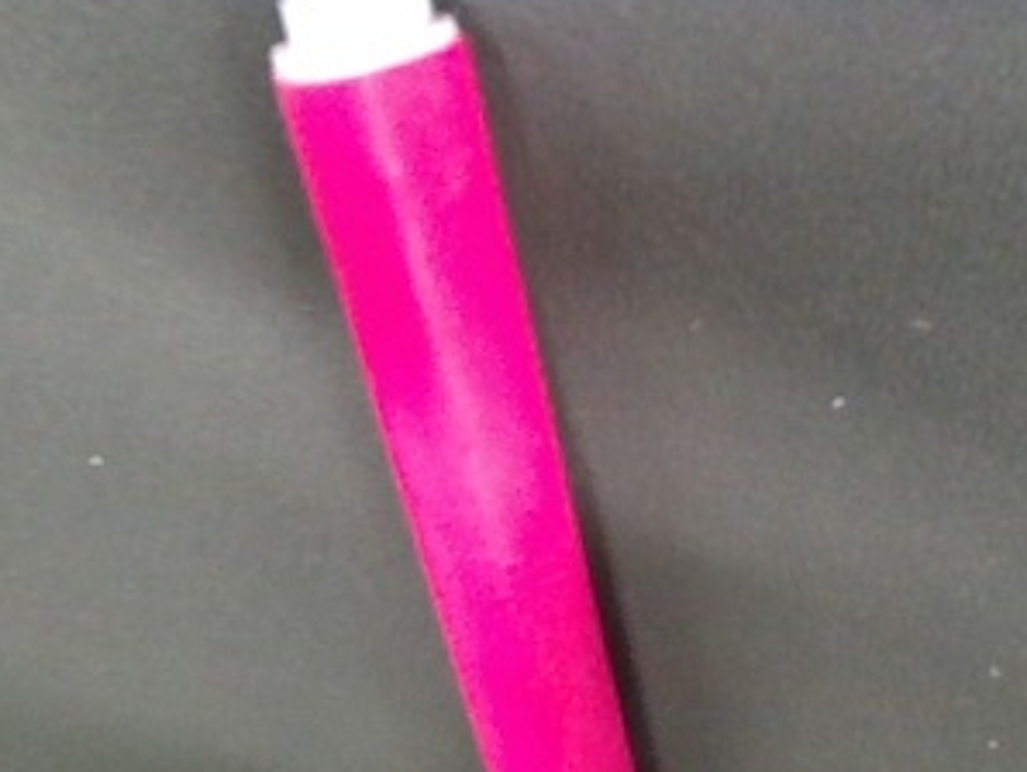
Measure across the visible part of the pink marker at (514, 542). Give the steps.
True size ≈ 1.5 cm
Endpoints: (421, 571), (580, 523)
Size in pixels = sqrt((580 - 421)^2 + (571 - 523)^2) = 166 px
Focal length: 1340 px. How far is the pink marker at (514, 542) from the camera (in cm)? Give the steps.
Distance = focal length * true size / size in pixels = 1340 * 1.5 / 166 = 12.1 cm
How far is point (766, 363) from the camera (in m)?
0.120
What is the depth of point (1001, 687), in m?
0.135
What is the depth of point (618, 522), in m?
0.131
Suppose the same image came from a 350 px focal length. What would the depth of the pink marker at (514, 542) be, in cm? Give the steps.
Distance = focal length * true size / size in pixels = 350 * 1.5 / 166 = 3.2 cm
